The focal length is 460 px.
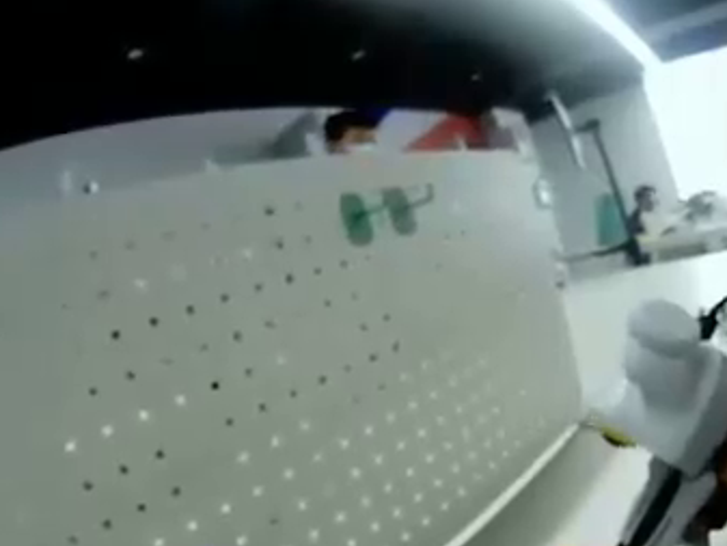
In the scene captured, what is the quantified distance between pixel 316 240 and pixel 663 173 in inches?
194.28

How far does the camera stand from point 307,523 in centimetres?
29.2

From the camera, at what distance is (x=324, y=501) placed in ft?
0.999

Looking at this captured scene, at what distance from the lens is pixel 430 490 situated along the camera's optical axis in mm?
366

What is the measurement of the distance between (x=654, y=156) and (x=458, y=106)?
213.4 cm

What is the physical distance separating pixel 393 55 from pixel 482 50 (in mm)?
836

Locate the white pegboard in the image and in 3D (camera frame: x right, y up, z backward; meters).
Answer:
(206,406), at (-0.102, -0.082, -0.272)

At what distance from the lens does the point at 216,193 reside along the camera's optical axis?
1.009 ft

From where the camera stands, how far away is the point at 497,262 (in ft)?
1.597

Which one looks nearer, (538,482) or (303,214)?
(303,214)

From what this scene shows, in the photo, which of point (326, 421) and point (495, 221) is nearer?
point (326, 421)

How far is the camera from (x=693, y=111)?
365.0 centimetres

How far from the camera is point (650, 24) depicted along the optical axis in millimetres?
3348

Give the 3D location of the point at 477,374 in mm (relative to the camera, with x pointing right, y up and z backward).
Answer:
(112, -98, -431)

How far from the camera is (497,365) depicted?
45.3cm

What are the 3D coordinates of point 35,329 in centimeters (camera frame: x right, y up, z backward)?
(-19.2, -2.3, -21.7)

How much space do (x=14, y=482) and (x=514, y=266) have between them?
1.664 ft

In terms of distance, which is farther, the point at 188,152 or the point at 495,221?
the point at 188,152
